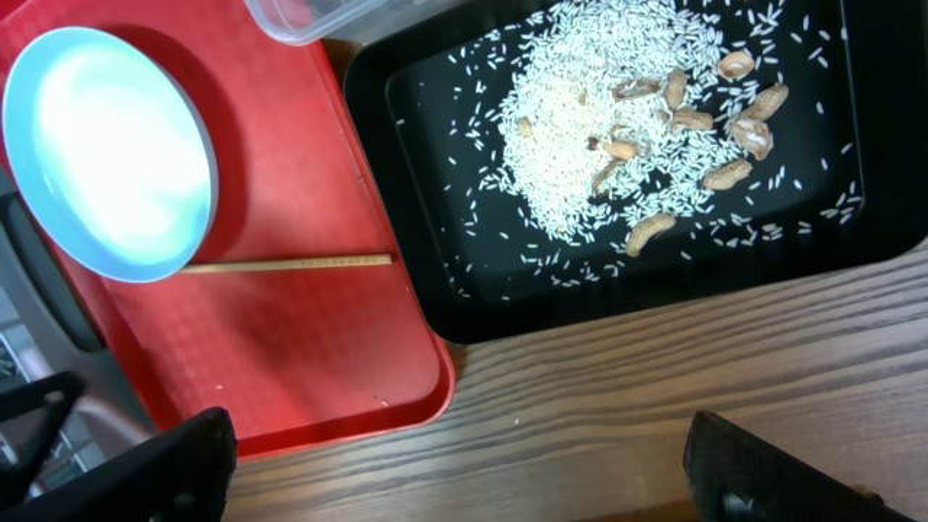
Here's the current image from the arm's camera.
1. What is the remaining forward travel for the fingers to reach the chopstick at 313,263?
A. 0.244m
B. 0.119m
A. 0.244m
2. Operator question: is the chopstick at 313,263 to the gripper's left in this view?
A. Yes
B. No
A. Yes
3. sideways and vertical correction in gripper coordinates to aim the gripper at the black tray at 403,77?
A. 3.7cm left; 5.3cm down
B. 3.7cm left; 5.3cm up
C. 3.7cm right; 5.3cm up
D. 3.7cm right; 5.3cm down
B. 3.7cm left; 5.3cm up
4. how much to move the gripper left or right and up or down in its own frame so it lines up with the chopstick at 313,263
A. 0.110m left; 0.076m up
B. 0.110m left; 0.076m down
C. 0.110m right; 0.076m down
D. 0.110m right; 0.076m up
B. 0.110m left; 0.076m down
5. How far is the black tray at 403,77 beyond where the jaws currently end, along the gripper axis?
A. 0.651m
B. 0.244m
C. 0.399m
B. 0.244m
